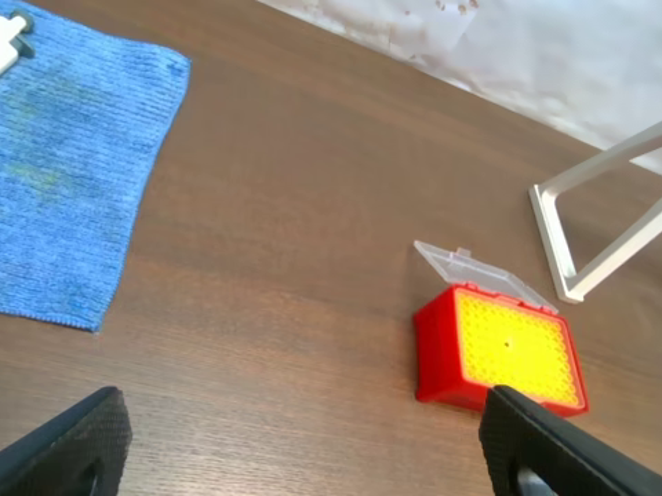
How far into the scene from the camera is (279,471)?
296mm

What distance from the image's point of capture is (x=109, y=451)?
8.8 centimetres

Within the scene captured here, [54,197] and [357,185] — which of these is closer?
[54,197]

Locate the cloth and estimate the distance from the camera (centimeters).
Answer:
(14, 207), 30.4 centimeters

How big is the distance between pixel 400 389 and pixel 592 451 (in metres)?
0.316

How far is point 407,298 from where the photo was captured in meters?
0.425

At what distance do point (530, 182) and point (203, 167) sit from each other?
44.5cm

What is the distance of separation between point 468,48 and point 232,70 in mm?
349

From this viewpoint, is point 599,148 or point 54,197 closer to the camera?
point 54,197

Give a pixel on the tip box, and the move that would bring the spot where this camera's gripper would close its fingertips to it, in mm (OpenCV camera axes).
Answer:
[504, 350], offset (142, 44, 264)

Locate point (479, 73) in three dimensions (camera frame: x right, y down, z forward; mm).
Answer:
(215, -255, 673)

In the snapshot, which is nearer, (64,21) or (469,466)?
(469,466)

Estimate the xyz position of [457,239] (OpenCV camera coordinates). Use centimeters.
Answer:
(13.6, -1.0, 50.0)

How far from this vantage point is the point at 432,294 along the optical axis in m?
0.441

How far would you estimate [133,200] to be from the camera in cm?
34.8

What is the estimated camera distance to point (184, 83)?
1.445 feet

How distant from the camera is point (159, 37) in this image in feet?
1.521

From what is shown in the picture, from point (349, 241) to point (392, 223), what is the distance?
6.2 centimetres

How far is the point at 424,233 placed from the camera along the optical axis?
0.483m
